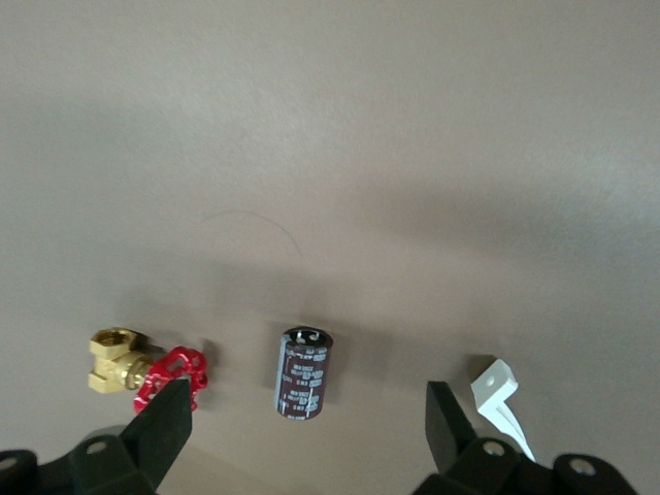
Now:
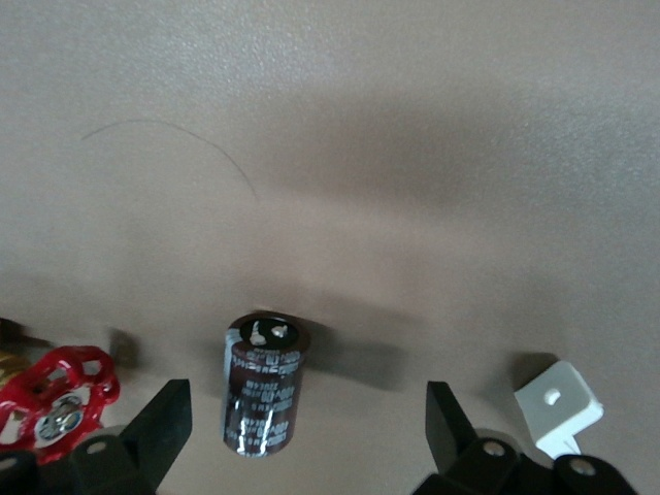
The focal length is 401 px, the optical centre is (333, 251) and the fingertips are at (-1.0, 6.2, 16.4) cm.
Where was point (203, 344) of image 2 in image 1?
[263, 349]
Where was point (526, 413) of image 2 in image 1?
[475, 393]
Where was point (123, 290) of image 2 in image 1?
[214, 313]
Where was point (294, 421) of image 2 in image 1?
[323, 395]
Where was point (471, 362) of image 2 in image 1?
[440, 361]
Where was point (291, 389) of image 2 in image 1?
[321, 372]
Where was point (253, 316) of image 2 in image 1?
[296, 328]
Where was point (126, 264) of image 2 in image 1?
[218, 296]
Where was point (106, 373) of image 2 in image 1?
[202, 367]
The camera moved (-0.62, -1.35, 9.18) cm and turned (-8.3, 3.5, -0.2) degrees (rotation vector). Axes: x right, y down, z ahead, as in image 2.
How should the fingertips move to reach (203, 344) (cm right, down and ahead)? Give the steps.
Match in image 1: (263, 349)
Lens distortion: small
Without the rotation = (263, 349) rotated by (8.3, -3.5, 0.2) degrees = (239, 290)
Shift in y = 290 − 344 = -54 px
Pixels from centre = 290 − 251 = 39 px
Depth = (focal length × move down − pixels from centre × move ahead) / shift = (401 × (-1.35) − 39 × 9.18) / (-54) = (-541.35 − 358.02) / (-54) = -899.37 / (-54) = 16.7 cm
Right of the camera = (x − centre x) × depth / focal length = (203 − 333) × 16.7 / 401 = -5.4 cm
Down from the camera = (y − centre y) × depth / focal length = (344 − 251) × 16.7 / 401 = 3.9 cm
Offset = (right, down, depth) − fingertips = (-5.4, 3.9, 16.7) − (-1.0, 6.2, 16.4) = (-4.4, -2.3, 0.3) cm
Is that point where the fingertips would close? no
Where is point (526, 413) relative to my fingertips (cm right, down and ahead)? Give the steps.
Match in image 1: (475, 393)
Lens distortion: small
Without the rotation = (475, 393) rotated by (8.3, -3.5, 0.2) degrees = (443, 329)
Shift in y = 329 − 413 = -84 px
Pixels from centre = 329 − 251 = 78 px
Depth = (focal length × move down − pixels from centre × move ahead) / shift = (401 × (-1.35) − 78 × 9.18) / (-84) = (-541.35 − 716.04) / (-84) = -1257.39 / (-84) = 15.0 cm
Right of the camera = (x − centre x) × depth / focal length = (526 − 333) × 15.0 / 401 = 7.2 cm
Down from the camera = (y − centre y) × depth / focal length = (413 − 251) × 15.0 / 401 = 6.1 cm
Offset = (right, down, depth) − fingertips = (7.2, 6.1, 15.0) − (-1.0, 6.2, 16.4) = (8.2, -0.1, -1.4) cm
Is that point where the fingertips would close? no
